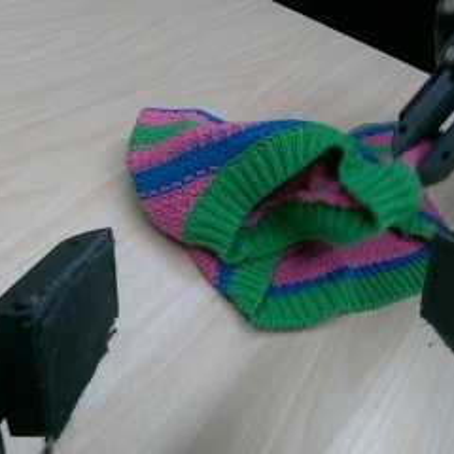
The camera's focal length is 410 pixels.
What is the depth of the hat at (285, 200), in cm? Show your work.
True span ≈ 9.1 cm
Edges: (276, 330), (291, 120)
Apparent span = √((291 − 276)² + (330 − 120)²) = 211 px
Distance = focal length × true span ÷ apparent span = 410 × 9.1 ÷ 211 = 17.7 cm
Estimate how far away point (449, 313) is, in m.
0.087
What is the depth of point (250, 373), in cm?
16.6
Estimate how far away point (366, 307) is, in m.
0.200
